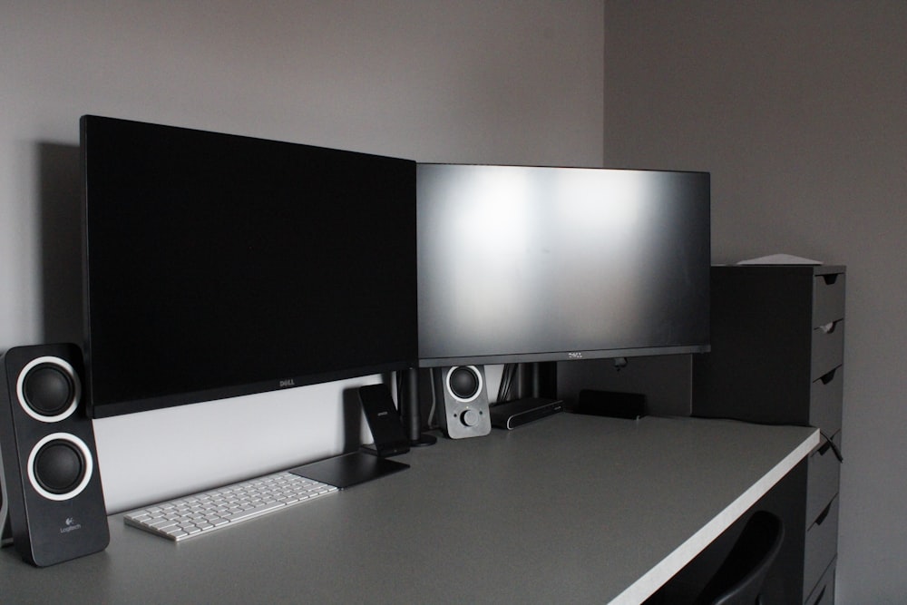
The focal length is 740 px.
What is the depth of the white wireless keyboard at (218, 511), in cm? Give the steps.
Edge pixels: (141, 530), (318, 481)
True size ≈ 27.4 cm
Apparent size = √((318 − 141)² + (530 − 481)²) = 184 px
Depth = focal length × true size / apparent size = 740 × 27.4 / 184 = 110.2 cm
